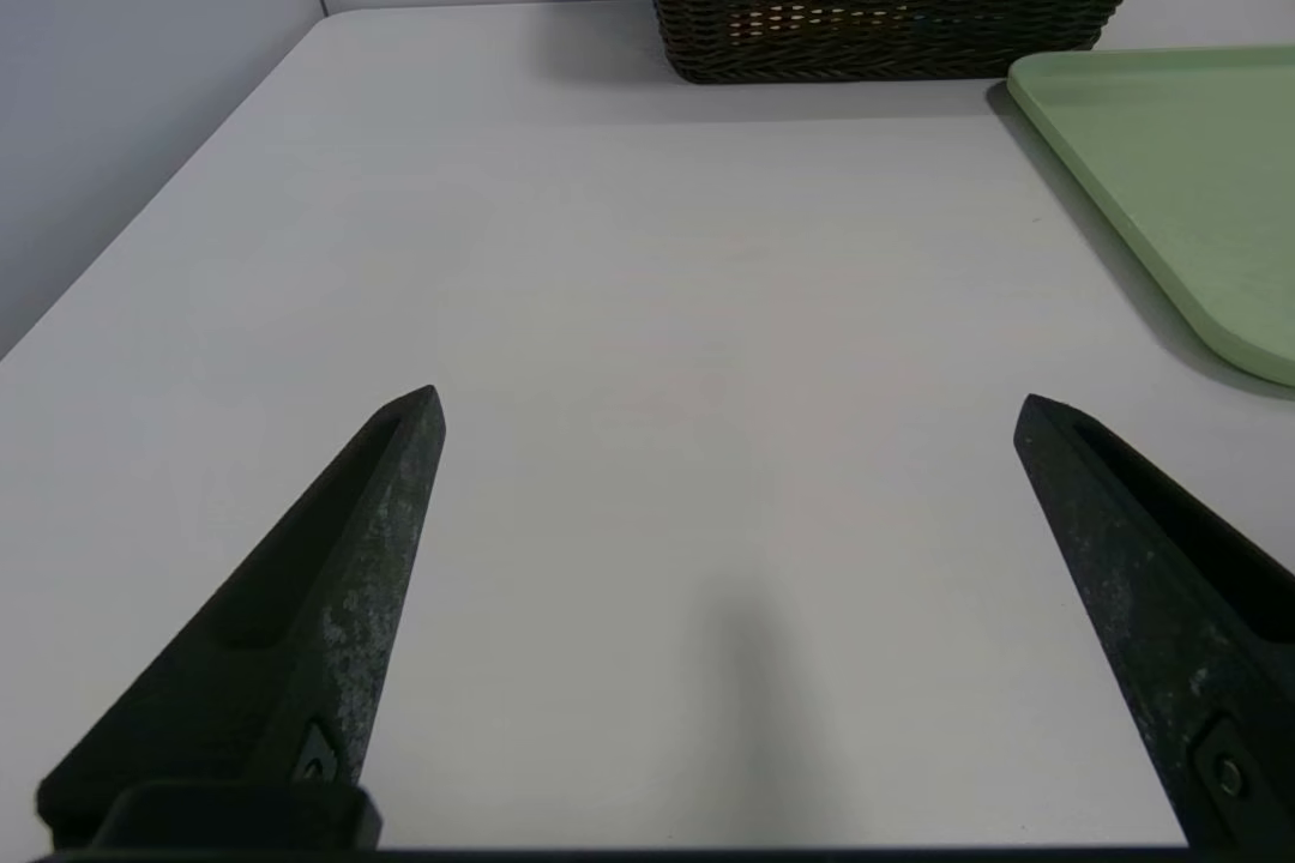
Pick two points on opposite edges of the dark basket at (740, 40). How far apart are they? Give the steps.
Physical span ≈ 23.5 cm
Edges: (664, 41), (1095, 41)
Span in the image = 1095 - 664 = 431 px
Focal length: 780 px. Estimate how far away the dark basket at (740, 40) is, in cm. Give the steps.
Distance from the camera = focal length · physical span / span in the image = 780 · 23.5 / 431 = 42.5 cm
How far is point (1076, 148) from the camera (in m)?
0.360
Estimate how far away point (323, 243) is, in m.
0.328
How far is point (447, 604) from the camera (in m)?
0.200
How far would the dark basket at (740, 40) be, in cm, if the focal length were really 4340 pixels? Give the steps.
Distance from the camera = focal length · physical span / span in the image = 4340 · 23.5 / 431 = 236.6 cm
